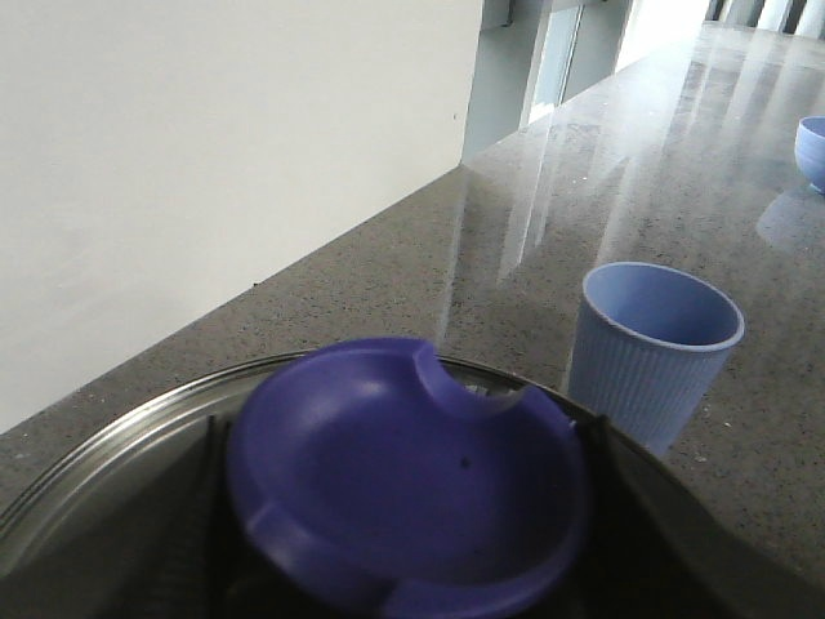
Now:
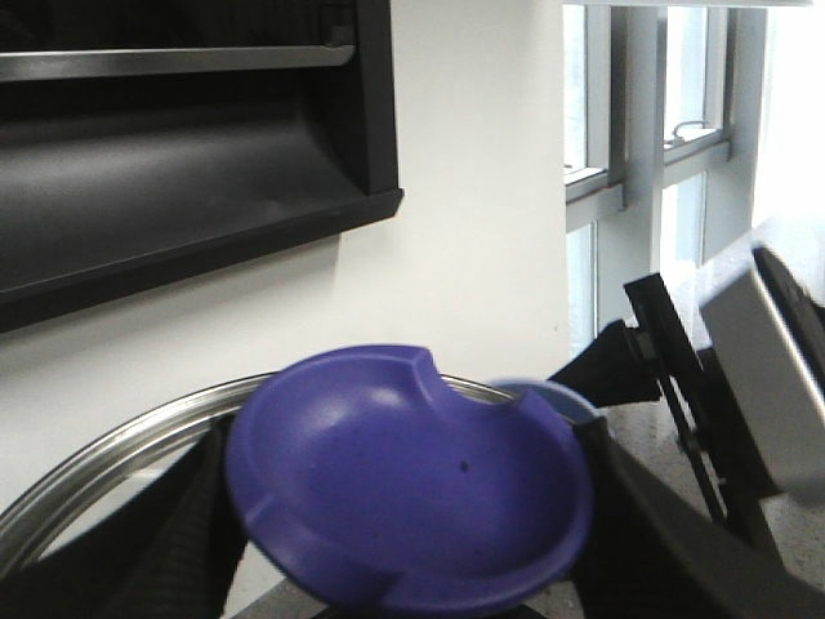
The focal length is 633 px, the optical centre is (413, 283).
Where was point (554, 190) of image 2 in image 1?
out of view
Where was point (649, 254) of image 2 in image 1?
[525, 80]
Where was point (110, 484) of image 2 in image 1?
moved
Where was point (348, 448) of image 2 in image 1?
moved
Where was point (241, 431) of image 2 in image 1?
on the gripper
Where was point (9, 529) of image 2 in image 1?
moved
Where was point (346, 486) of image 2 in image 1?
moved
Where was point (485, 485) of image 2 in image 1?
moved
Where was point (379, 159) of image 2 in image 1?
out of view
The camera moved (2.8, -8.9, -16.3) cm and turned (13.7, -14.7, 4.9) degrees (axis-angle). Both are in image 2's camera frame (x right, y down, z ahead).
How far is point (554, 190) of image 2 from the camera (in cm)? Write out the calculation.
Same point in image 1: out of view, so can't triangulate
Estimated depth ≈ 81.9 cm
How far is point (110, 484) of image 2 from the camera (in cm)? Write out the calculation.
Same point in image 1: it moved, so can't triangulate
Estimated depth ≈ 16.3 cm
